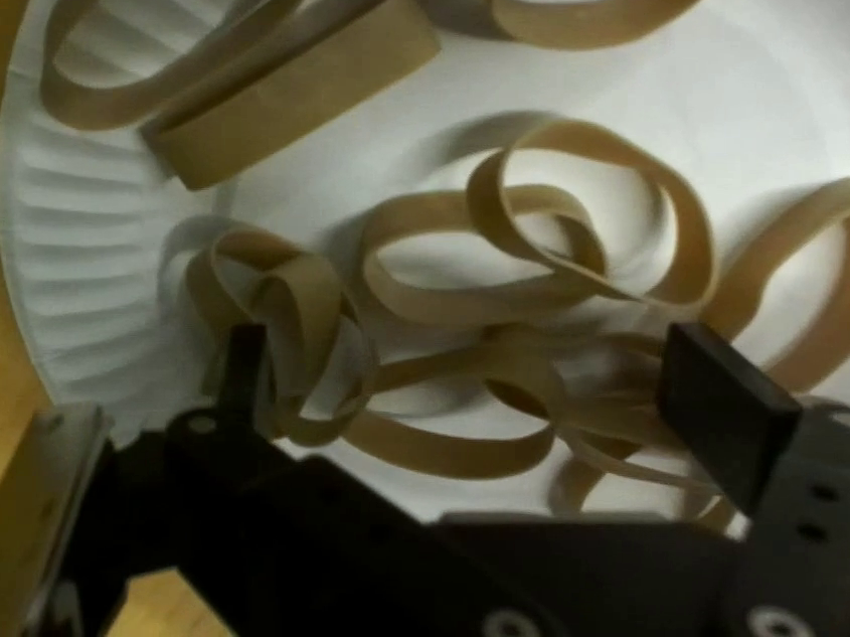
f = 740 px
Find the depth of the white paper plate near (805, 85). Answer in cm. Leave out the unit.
13.9
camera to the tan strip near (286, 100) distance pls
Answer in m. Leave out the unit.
0.143
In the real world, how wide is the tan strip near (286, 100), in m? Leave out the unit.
0.015
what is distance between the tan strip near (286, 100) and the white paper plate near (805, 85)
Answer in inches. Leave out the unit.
3.9
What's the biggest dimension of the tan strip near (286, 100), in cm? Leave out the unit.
5.9
